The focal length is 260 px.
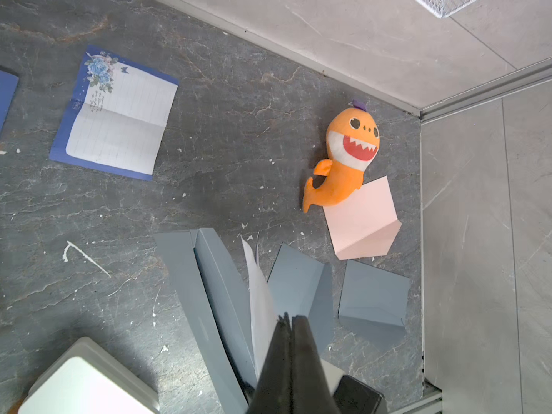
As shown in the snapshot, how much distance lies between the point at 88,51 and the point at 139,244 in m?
0.274

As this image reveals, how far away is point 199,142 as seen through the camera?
445 millimetres

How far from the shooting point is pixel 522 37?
18.00 inches

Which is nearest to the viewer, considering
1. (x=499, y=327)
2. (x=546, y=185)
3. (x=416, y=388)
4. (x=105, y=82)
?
(x=105, y=82)

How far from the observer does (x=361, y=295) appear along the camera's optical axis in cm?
58.9

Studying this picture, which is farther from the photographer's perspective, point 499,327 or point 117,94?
point 499,327

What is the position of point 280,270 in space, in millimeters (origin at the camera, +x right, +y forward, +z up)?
(10, 500, -111)

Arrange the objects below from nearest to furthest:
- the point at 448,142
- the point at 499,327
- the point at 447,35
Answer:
the point at 447,35, the point at 499,327, the point at 448,142

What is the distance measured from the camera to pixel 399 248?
0.655 m

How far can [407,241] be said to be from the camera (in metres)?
0.671

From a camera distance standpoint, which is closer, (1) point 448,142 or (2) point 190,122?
(2) point 190,122

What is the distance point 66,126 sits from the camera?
36.2 cm

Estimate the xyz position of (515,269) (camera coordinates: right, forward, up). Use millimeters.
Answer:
(554, 570, -133)

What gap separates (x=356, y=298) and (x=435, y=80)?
54.4 cm

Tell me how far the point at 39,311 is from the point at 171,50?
1.293 ft

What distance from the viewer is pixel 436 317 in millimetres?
731

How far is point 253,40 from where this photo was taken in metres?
0.499

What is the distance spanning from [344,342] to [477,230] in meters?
0.442

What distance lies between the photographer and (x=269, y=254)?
1.615 feet

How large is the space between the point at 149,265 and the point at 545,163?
2.672ft

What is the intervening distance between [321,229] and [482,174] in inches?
18.61

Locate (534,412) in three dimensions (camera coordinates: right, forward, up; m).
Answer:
(0.542, 0.532, -0.400)

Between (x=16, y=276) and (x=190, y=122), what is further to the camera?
(x=190, y=122)
